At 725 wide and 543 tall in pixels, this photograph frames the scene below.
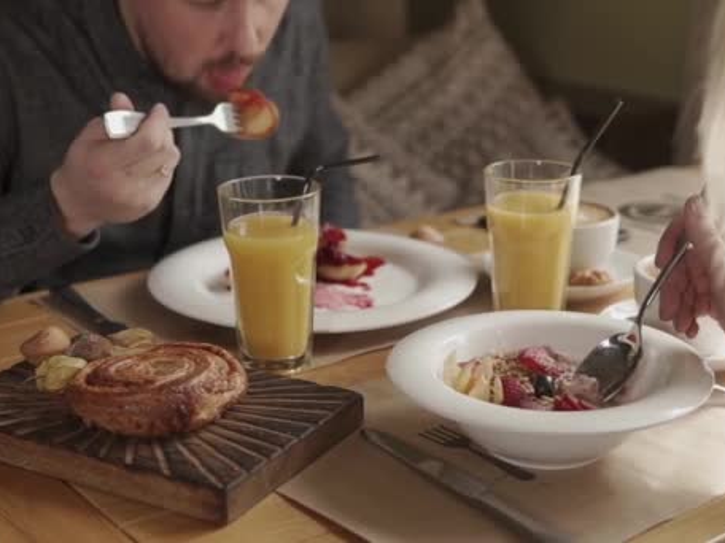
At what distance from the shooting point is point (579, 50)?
135 inches

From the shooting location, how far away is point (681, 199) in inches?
71.0

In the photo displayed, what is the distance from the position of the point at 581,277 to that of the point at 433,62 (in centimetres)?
188

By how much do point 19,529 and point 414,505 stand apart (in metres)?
0.31

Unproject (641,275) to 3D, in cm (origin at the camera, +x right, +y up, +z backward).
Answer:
(30, 0, -122)

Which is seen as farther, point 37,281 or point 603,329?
point 37,281

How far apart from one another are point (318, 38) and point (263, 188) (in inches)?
37.0

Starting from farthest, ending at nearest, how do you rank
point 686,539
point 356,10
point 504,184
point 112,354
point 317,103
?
point 356,10, point 317,103, point 504,184, point 112,354, point 686,539

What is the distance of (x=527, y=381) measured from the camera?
40.1 inches

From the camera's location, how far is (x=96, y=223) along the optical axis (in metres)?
1.37

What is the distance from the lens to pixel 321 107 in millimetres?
2093

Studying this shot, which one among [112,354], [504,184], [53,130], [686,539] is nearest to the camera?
[686,539]

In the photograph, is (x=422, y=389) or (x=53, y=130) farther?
(x=53, y=130)

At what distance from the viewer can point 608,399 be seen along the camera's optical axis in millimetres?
1007

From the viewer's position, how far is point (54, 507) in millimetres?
901

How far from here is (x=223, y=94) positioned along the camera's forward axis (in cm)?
166

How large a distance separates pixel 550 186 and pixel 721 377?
10.8 inches

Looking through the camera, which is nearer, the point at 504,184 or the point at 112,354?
the point at 112,354

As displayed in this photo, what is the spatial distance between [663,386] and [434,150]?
2.10 metres

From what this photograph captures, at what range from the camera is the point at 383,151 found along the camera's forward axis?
295cm

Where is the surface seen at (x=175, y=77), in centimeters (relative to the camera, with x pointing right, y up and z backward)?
(-28, 29, -167)

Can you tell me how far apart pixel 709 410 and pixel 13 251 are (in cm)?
83

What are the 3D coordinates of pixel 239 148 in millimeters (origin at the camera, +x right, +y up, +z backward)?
(-202, 202, -1848)
